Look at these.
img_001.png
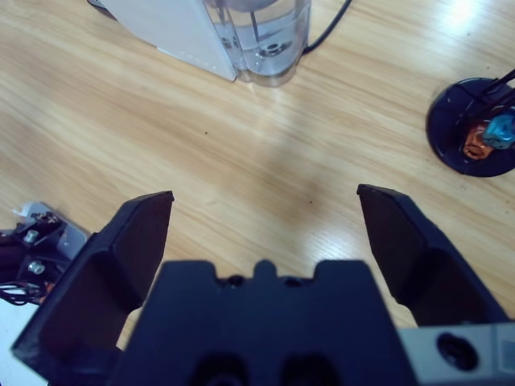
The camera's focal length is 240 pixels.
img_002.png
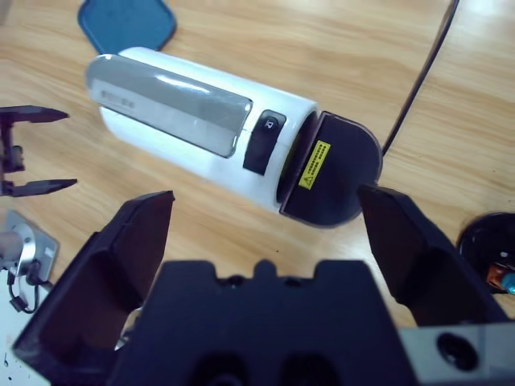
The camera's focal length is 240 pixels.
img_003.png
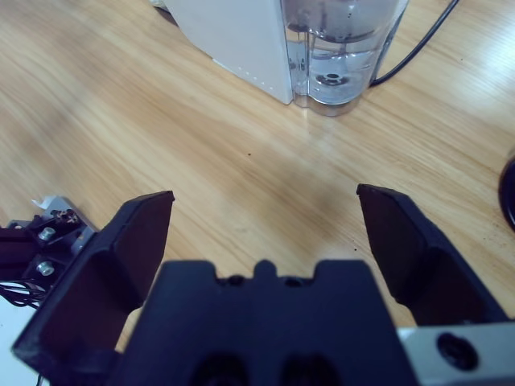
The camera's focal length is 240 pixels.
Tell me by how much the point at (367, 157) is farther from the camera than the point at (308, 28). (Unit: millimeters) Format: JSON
{"value_mm": 91}
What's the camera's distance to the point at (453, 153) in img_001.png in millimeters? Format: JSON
{"value_mm": 254}
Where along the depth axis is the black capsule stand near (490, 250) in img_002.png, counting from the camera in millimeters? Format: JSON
{"value_mm": 315}
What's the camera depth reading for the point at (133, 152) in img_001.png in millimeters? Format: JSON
{"value_mm": 325}
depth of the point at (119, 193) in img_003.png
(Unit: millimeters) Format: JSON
{"value_mm": 314}
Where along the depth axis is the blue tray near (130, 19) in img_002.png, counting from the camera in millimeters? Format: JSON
{"value_mm": 479}
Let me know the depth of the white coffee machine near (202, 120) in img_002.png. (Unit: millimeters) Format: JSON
{"value_mm": 193}
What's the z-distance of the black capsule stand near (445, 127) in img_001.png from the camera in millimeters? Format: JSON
{"value_mm": 258}
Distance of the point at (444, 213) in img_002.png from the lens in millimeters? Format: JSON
{"value_mm": 341}
